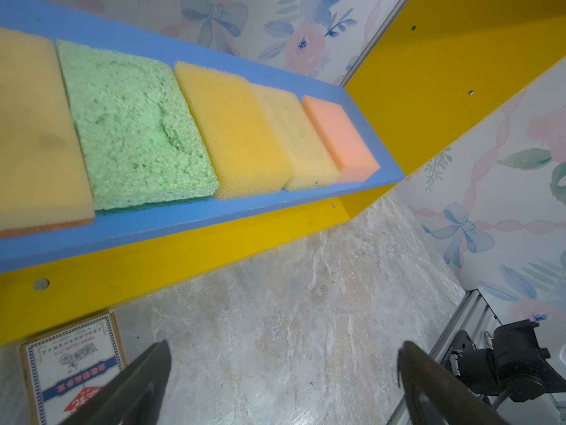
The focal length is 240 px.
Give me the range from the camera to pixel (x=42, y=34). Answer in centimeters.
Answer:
17.5 centimeters
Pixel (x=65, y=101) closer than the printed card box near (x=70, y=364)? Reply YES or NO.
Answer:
YES
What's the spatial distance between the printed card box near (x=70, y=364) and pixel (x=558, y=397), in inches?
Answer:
39.0 inches
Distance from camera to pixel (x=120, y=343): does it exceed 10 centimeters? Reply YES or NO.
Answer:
YES
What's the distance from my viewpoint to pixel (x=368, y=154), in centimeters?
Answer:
29.2 centimeters
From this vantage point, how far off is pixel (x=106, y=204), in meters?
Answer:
0.129 meters
